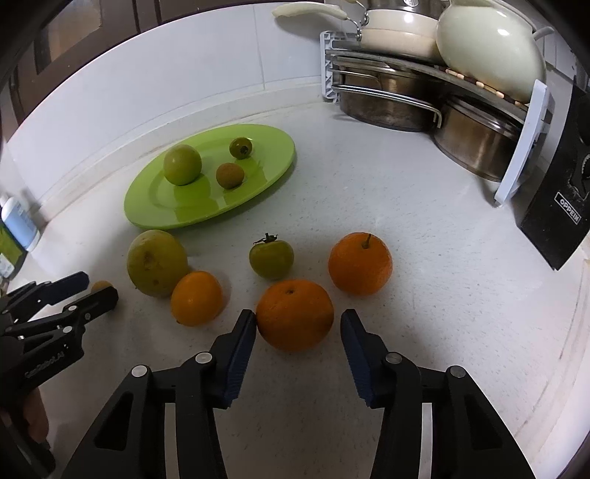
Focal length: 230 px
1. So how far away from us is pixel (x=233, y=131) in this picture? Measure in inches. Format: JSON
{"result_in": 12}
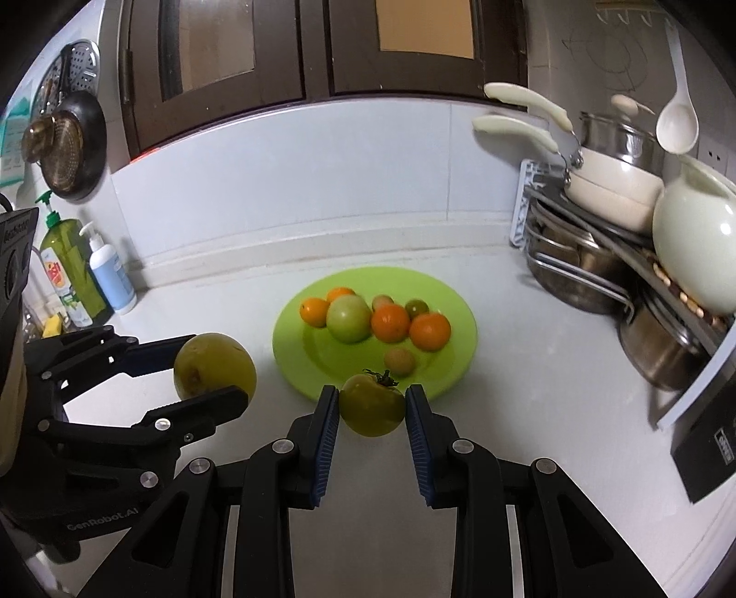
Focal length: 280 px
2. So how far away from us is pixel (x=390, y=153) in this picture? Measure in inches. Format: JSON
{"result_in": 15}
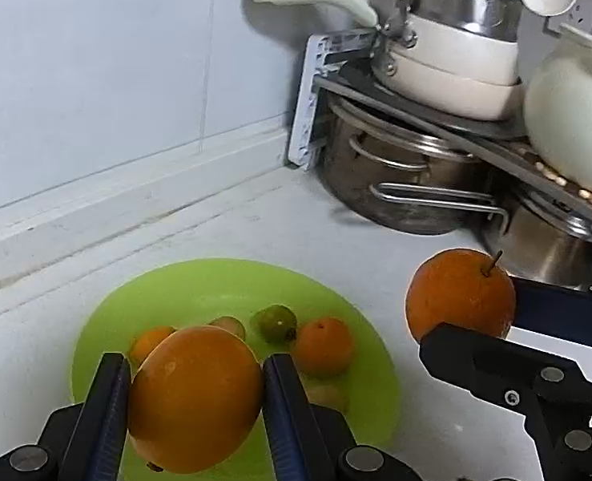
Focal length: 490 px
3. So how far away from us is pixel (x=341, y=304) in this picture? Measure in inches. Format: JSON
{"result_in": 15}
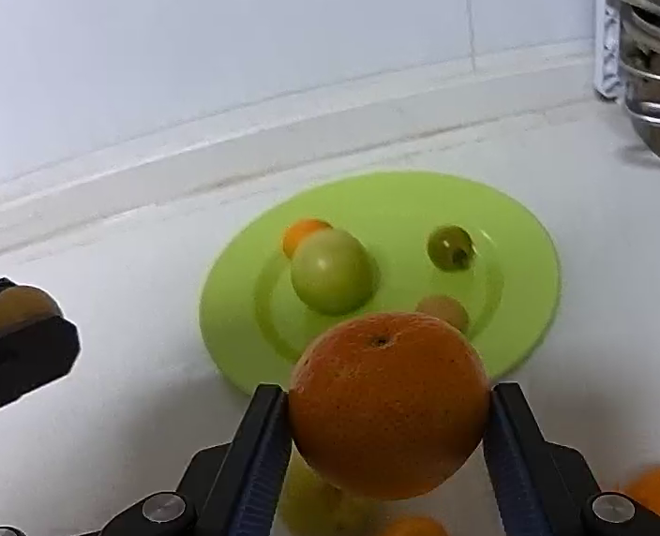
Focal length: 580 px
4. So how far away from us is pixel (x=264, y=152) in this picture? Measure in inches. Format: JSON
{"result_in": 20}
